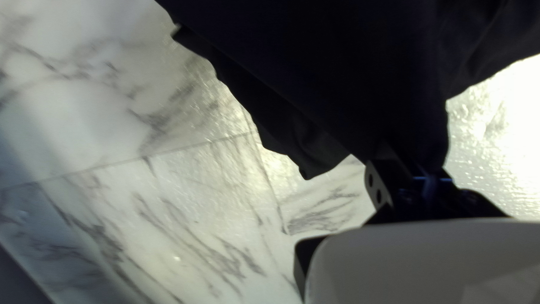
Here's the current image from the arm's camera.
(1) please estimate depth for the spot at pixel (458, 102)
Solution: 24.7 cm.
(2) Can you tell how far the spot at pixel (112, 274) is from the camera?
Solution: Maybe 46.0 cm.
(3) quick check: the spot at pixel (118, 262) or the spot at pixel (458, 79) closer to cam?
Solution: The spot at pixel (458, 79), it seems.
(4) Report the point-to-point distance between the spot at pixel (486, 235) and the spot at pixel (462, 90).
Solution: Roughly 19.6 cm.
